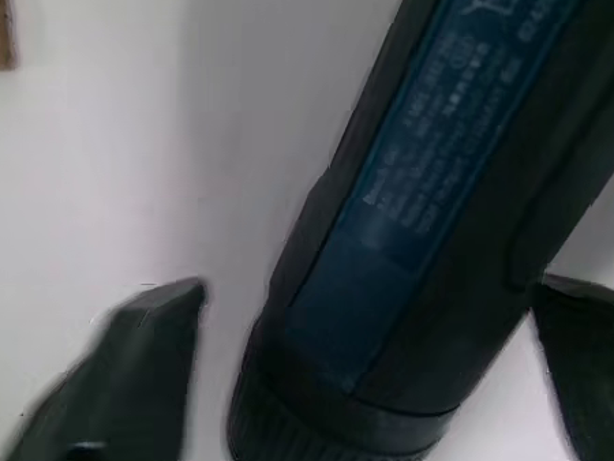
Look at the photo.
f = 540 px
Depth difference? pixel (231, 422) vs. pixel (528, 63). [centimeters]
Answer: 4.3 centimetres
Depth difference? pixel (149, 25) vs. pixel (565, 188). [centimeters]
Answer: 3.8 centimetres
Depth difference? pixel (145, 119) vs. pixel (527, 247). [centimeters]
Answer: 4.1 centimetres
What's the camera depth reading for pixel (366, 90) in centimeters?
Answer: 7.8 centimetres
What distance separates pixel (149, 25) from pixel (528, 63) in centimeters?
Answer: 7.5 centimetres
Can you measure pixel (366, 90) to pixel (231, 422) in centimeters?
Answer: 7.0 centimetres
